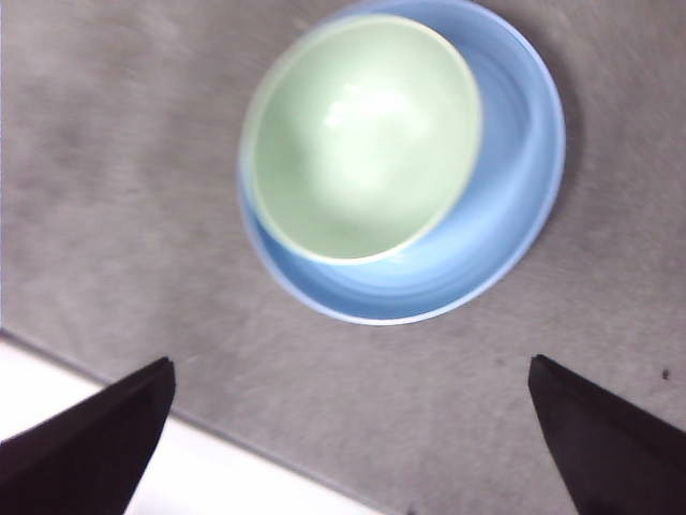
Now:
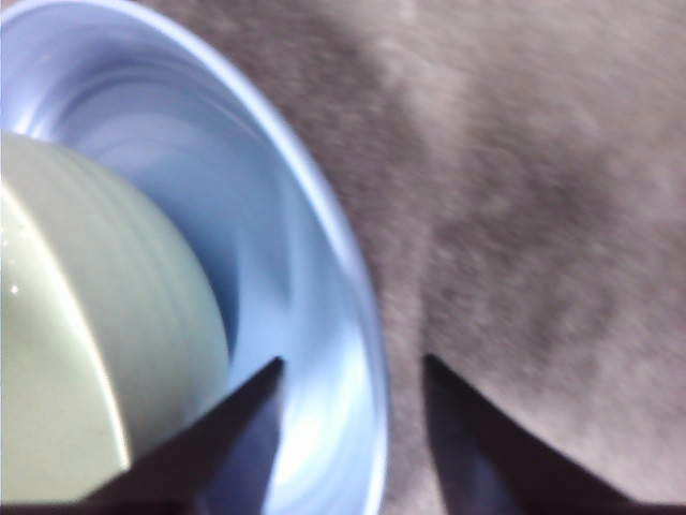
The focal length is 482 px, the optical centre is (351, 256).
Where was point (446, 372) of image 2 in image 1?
on the gripper
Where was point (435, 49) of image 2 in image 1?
[569, 33]
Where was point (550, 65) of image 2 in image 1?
[615, 39]
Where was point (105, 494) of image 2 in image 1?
on the gripper
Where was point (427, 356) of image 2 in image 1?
on the gripper
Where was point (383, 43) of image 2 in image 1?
[545, 31]
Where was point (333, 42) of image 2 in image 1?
[521, 30]
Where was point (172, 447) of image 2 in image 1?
on the gripper
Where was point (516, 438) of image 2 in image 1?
on the gripper
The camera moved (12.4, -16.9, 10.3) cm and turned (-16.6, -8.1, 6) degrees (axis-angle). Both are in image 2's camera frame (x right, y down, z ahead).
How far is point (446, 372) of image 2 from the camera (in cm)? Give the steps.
Match in image 1: it moves with the camera, so can't triangulate
Depth by eye: about 10.9 cm
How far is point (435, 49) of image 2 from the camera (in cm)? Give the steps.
Match in image 1: (569, 33)
Lens distortion: small
Corrected for the turn = (569, 33) rotated by (16.6, 8.1, -6) degrees = (680, -238)
Disparity in y = -238 - 49 = -287 px
Pixels from centre = -238 - 256 = -494 px
Depth = (focal length * move down - pixels from centre * move ahead) / disparity = (482 * (-16.9) - (-494) * 10.3) / (-287) = (-8145.8 - (-5088.2)) / (-287) = -3057.6 / (-287) = 10.7 cm
